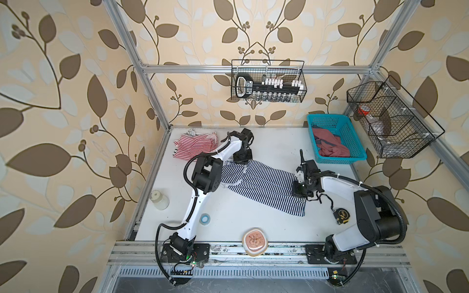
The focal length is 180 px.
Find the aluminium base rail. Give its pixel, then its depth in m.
(281, 261), 0.746 m
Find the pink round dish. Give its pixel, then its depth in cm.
(255, 242), 76.1 cm
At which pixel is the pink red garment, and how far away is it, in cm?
(326, 149), 105.8 cm
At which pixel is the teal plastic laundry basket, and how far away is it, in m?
(336, 140), 1.133 m
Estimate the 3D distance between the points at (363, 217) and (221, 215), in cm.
58.5
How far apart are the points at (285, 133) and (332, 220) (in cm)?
57.6
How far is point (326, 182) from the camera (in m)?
0.655
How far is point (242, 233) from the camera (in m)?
0.808
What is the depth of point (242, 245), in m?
0.767
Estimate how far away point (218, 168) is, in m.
0.629
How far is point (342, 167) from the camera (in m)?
1.022
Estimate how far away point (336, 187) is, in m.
0.598
